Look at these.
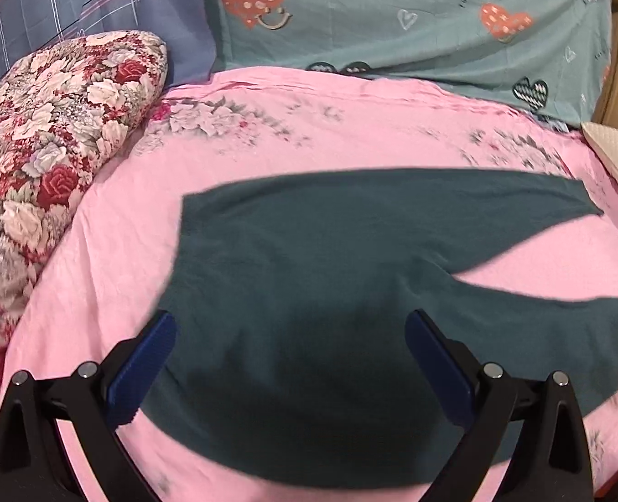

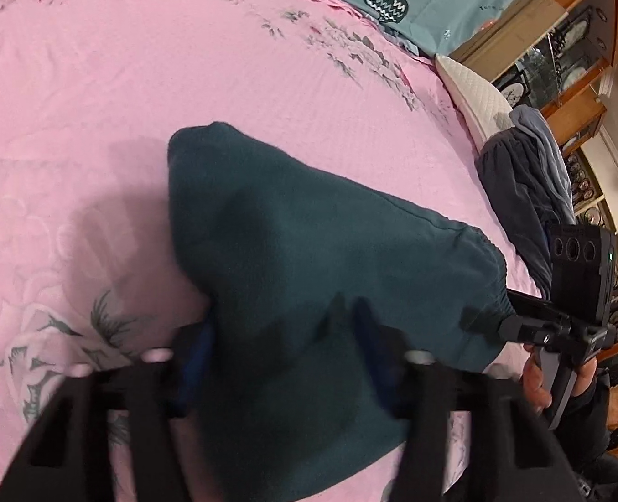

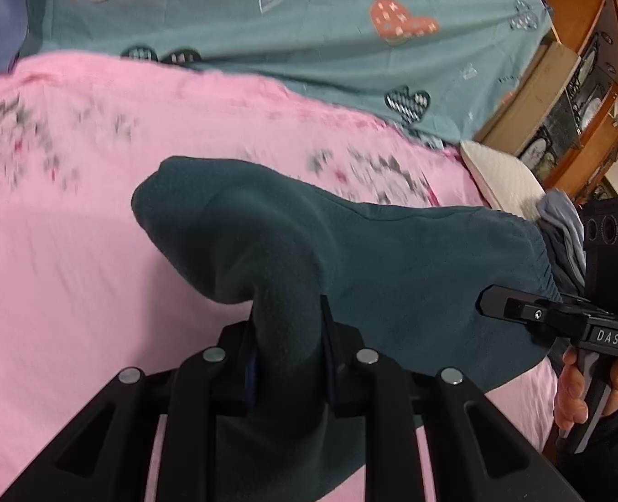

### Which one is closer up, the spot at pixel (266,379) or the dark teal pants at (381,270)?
The spot at pixel (266,379).

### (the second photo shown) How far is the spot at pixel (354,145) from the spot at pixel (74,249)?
About 23.4 centimetres.

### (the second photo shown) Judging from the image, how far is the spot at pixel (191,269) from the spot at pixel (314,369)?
About 7.0 centimetres.

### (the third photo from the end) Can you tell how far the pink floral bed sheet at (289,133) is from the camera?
About 39.9 centimetres.

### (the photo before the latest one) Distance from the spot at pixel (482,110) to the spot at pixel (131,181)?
About 81.5 centimetres.

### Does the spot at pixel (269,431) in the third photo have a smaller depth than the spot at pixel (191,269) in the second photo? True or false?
True.

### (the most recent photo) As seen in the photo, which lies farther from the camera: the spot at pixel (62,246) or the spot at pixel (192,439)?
The spot at pixel (62,246).

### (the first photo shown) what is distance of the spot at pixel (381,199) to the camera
About 30.7 centimetres.

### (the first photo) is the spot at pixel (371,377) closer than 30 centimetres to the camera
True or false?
True.

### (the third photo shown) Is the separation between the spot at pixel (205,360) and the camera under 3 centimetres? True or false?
False.

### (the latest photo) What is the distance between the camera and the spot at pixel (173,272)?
About 22.0 centimetres.

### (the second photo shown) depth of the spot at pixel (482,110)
About 59.0 centimetres.

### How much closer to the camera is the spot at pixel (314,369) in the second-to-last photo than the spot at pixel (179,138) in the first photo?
28.0 centimetres.

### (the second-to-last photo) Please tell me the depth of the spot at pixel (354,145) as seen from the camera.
About 24.5 centimetres.

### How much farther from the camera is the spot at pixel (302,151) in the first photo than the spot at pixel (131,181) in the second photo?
24.9 centimetres.

